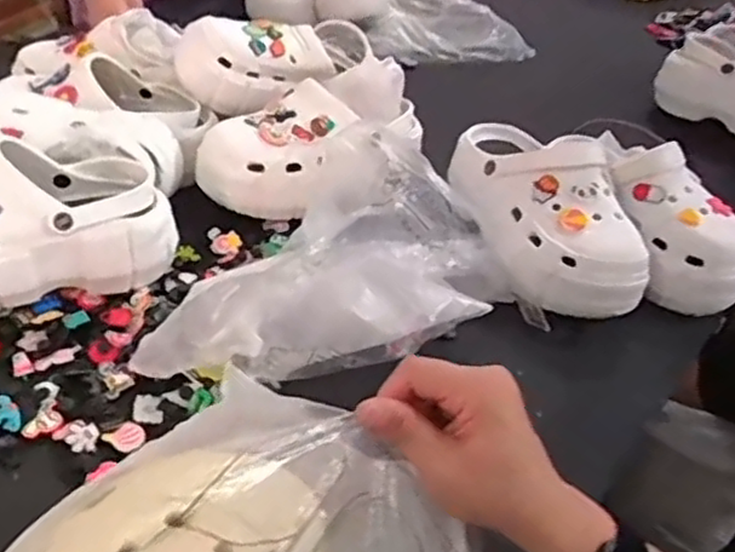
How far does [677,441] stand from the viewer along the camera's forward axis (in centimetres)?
156.2

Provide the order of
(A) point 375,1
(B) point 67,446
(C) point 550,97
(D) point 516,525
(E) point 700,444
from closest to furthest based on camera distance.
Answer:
(D) point 516,525, (B) point 67,446, (A) point 375,1, (C) point 550,97, (E) point 700,444

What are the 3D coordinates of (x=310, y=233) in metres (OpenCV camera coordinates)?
(-0.053, -0.040, 0.708)

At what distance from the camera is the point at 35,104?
746 millimetres

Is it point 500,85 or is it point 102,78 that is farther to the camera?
point 500,85

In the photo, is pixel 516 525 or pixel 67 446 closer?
pixel 516 525

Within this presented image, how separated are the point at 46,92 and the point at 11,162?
0.596 feet

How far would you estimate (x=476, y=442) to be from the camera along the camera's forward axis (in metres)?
0.402

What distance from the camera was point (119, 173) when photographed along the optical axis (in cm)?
68.0

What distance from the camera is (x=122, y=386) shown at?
0.600 metres

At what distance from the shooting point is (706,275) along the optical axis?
698 mm

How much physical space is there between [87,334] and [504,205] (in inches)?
15.61

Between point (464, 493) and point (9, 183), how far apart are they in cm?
45.5

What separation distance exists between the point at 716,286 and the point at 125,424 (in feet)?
1.732

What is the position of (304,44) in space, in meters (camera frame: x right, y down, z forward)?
(-0.070, -0.257, 0.845)

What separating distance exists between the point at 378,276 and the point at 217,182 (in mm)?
237

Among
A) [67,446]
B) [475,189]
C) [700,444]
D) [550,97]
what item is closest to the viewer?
[67,446]

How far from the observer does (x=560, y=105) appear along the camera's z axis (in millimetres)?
1381

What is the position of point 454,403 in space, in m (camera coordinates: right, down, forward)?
(0.046, 0.068, 0.404)

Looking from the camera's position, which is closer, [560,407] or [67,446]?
[67,446]

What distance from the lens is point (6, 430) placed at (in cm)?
55.9

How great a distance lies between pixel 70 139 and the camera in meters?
0.692

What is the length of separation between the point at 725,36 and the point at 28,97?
90.2 cm
